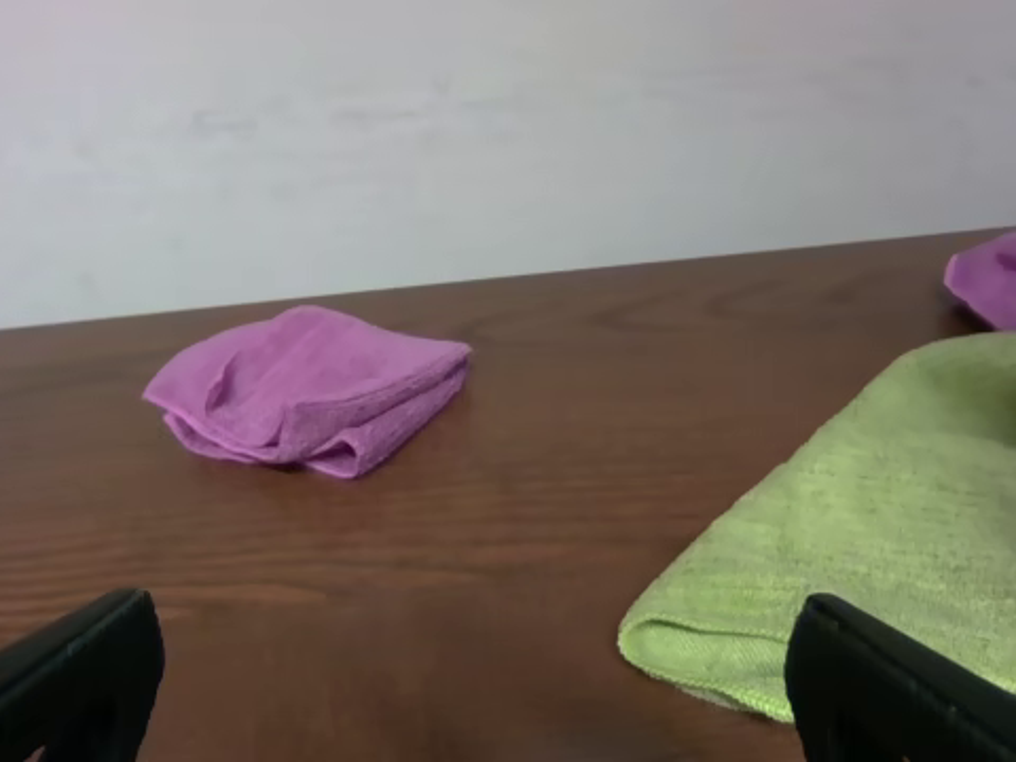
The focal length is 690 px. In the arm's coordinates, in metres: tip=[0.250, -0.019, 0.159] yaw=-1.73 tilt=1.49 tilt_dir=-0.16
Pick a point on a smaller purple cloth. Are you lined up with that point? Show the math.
Smaller purple cloth: pixel (356, 401)
Where the gripper would land if it went straight down: below the picture
Error right in the picture: about -0.070 m
Error up in the picture: about 0.273 m
Picture right, in the arm's axes = (cos(yaw), sin(yaw)) = (cos(-1.73), sin(-1.73)) = (-0.159, -0.987)
Picture up, in the arm's axes = (-sin(yaw), cos(yaw)) = (0.987, -0.159)
Move = error right * picture right + error up * picture up = -0.070 * (-0.159, -0.987) + 0.273 * (0.987, -0.159) = (0.281, 0.026) m
Goal = tip + move = (0.250, -0.019) + (0.281, 0.026) = (0.531, 0.007) m
Length of the move = sqrt(0.281^2 + 0.026^2) = 0.282 m
Lined up (within 0.02 m)? 0.282 >= 0.02, so no
